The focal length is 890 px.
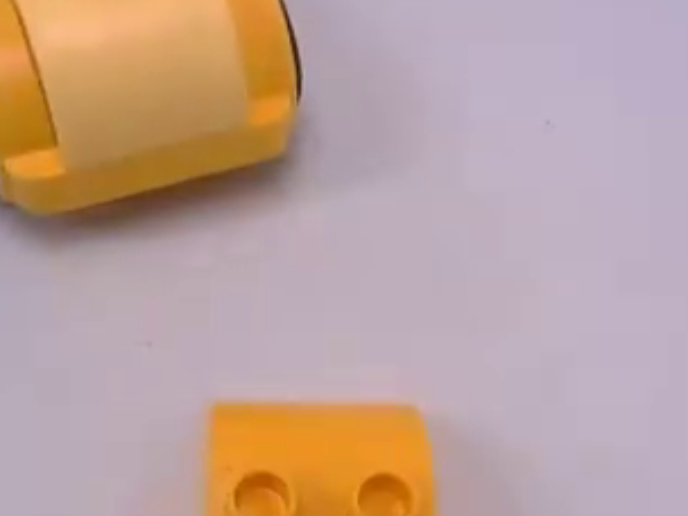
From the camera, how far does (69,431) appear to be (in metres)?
0.140

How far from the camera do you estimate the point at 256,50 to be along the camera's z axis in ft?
0.508

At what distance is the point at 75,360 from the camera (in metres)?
0.148

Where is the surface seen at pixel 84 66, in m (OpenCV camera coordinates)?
(-0.040, -0.029, 0.141)

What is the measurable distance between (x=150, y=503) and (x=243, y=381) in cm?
2.6

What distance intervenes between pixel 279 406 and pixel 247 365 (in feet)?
0.077

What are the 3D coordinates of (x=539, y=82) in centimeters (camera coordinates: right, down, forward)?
(4.2, -3.7, 20.1)

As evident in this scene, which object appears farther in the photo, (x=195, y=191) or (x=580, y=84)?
(x=580, y=84)

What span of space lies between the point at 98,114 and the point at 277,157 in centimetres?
4.5

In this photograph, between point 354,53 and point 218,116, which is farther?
point 354,53

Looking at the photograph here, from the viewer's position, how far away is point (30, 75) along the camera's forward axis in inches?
5.54

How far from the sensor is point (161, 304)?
157mm

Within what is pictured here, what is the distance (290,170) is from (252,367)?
4.5cm

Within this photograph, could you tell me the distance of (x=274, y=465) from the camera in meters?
0.117

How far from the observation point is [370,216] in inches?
6.85

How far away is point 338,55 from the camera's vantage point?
0.656 ft

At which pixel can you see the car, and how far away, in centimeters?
(109, 10), 14.3 centimeters

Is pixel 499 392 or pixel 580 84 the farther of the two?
pixel 580 84
